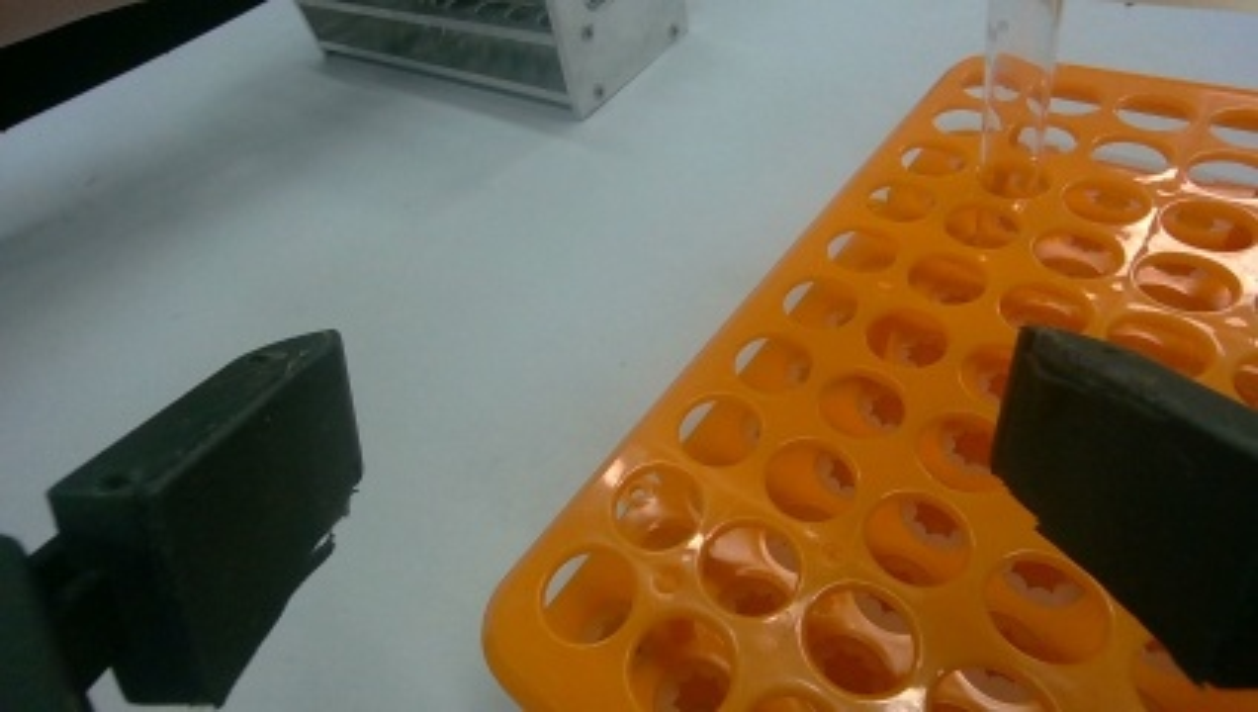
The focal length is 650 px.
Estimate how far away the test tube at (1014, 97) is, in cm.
15.7
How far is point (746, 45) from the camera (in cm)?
35.2
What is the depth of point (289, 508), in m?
0.071
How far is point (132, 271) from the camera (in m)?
0.317
